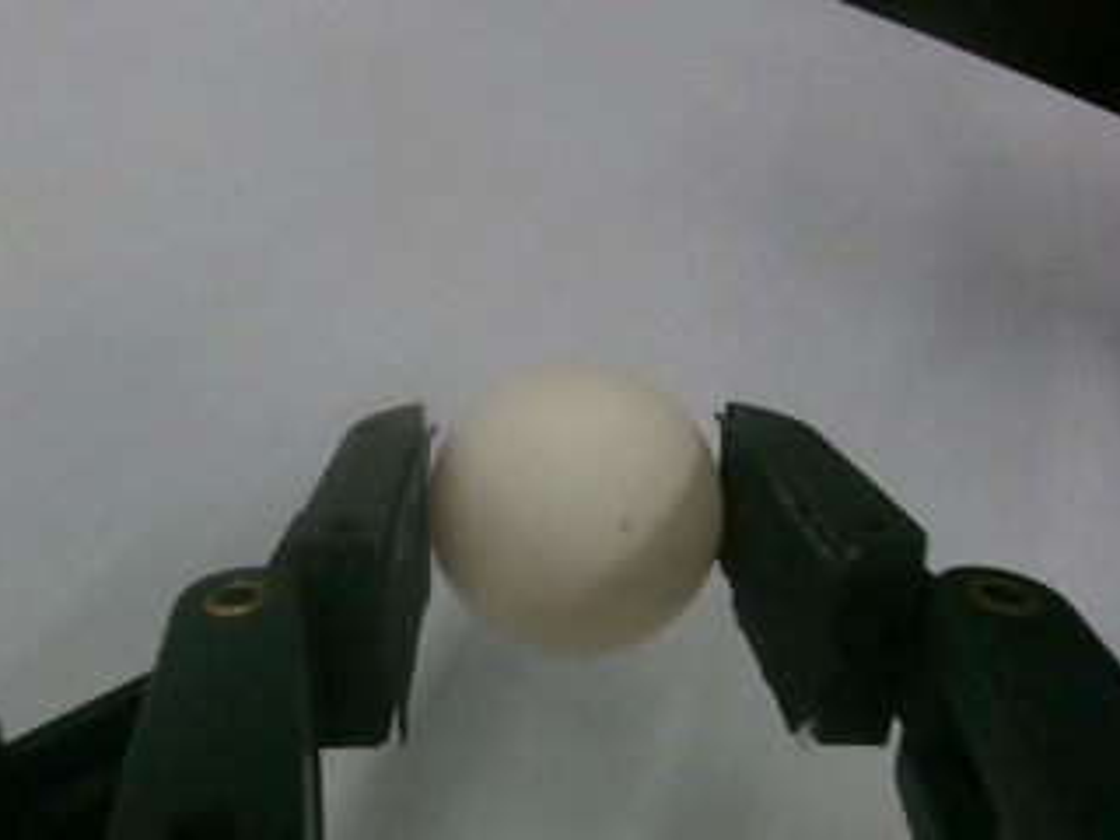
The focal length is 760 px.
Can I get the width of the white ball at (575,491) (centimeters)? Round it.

Roughly 3 centimeters.

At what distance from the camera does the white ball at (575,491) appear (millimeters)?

Approximately 75 millimeters.

